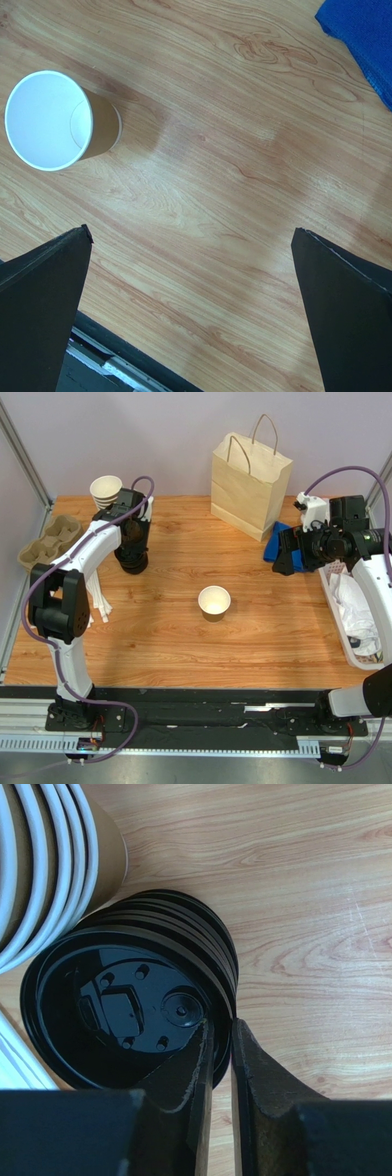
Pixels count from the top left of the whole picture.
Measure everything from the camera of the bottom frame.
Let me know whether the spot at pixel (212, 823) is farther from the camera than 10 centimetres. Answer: yes
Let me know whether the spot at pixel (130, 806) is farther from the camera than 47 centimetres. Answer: no
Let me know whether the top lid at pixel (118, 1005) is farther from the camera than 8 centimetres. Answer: yes
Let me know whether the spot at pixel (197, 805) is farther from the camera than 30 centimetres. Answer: no
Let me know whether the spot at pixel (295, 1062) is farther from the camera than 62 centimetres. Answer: no
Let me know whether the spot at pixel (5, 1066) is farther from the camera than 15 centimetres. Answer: yes
